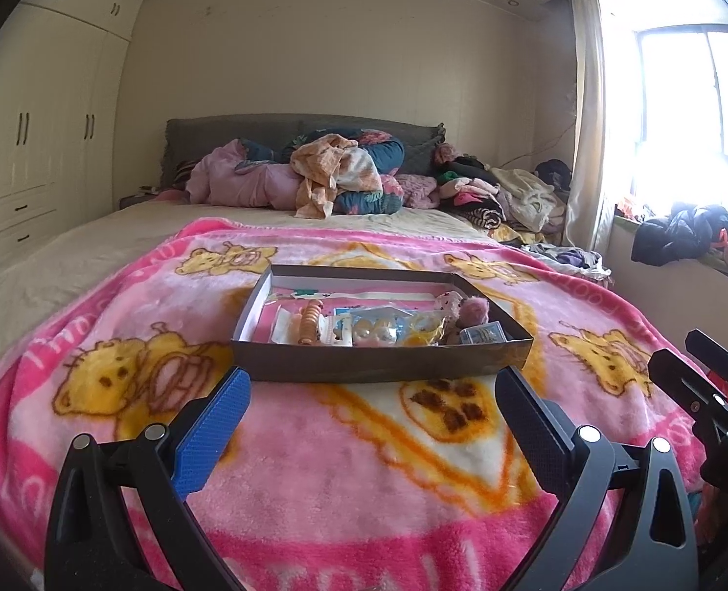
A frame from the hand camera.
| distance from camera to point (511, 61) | 189.9cm |
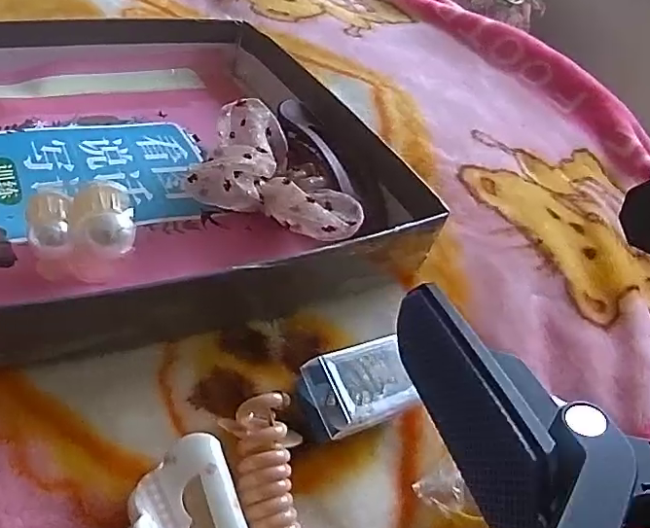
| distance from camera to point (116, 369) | 21.6cm |
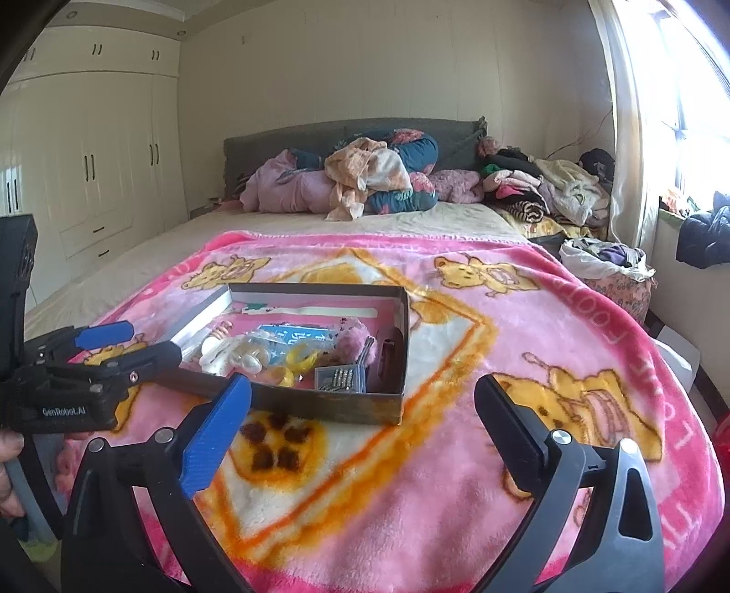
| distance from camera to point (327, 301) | 43.5cm |
